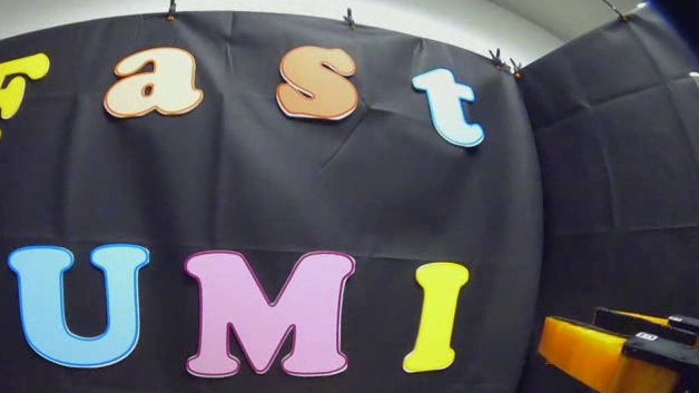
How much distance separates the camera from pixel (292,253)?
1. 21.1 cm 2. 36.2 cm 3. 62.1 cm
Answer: 3.
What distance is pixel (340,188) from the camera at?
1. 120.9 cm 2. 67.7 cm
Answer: 2.
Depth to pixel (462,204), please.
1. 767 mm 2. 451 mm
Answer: 1.
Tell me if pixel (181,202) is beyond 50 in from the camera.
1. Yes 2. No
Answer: 2.
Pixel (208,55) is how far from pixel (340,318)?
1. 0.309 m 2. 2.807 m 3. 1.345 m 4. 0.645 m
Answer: 4.
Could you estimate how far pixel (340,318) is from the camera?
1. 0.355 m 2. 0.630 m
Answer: 2.
